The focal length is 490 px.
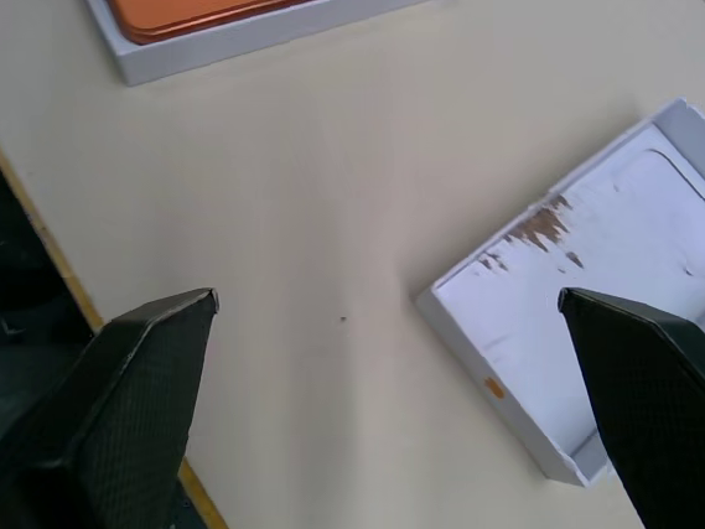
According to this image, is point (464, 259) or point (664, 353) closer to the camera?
point (664, 353)

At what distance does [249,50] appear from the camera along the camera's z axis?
0.874ft

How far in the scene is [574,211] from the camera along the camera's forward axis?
0.902 ft

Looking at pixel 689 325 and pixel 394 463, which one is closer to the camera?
pixel 689 325

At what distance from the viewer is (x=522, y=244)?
0.260 metres

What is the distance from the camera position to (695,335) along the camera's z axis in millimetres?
70

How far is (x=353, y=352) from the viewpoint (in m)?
0.228

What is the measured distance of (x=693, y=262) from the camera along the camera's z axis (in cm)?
28.1

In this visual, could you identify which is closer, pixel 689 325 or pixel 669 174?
pixel 689 325

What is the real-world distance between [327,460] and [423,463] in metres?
0.044

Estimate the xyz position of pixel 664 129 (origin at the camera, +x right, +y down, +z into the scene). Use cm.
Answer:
(19.7, -8.5, 30.1)

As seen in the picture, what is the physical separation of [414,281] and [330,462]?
0.092 meters

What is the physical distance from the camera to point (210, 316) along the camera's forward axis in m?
0.104

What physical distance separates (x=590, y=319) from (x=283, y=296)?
0.518ft

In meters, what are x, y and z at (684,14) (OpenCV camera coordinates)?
(0.248, -0.187, 0.355)

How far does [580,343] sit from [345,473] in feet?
0.474

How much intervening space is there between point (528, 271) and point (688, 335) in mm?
192

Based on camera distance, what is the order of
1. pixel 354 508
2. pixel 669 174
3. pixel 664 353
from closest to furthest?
pixel 664 353, pixel 354 508, pixel 669 174

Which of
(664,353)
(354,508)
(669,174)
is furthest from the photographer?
(669,174)

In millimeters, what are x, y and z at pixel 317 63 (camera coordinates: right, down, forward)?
(-19, -113, 274)

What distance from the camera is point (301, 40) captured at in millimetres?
278

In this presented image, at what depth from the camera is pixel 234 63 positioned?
26.5 cm

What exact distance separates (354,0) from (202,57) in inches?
3.55
